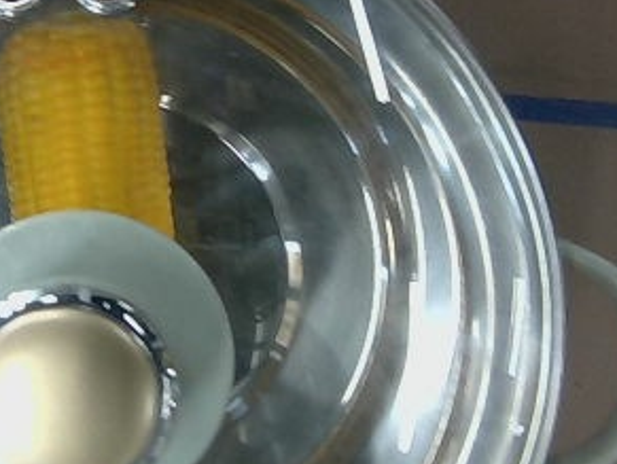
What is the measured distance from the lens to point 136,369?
0.635ft

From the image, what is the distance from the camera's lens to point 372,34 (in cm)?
25.1

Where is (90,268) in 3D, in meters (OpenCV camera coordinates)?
(-0.046, 0.008, 0.204)

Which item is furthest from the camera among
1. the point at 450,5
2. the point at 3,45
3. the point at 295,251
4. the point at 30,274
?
the point at 450,5

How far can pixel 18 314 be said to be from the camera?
19.2cm

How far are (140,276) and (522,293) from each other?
4.10 inches

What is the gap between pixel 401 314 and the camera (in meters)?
0.308

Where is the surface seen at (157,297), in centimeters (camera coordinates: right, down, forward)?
(-3.2, 1.4, 20.9)

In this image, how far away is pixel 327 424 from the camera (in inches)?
12.93

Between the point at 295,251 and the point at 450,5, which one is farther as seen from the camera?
the point at 450,5

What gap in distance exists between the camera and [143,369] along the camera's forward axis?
195mm

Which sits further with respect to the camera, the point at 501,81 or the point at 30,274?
the point at 501,81

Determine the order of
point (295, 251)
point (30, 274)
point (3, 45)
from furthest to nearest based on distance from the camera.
point (295, 251) → point (3, 45) → point (30, 274)

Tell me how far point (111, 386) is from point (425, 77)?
0.114 m

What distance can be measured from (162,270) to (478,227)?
90 mm

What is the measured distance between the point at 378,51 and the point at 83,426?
122 mm

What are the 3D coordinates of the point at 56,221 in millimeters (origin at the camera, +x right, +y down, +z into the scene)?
(-56, -2, 213)

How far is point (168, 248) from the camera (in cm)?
21.9

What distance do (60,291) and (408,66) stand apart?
108 mm

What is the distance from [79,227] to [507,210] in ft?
0.358

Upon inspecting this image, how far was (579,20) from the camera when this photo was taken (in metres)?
0.391

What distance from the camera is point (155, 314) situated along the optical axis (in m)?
0.206

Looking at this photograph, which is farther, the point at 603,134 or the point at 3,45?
the point at 603,134
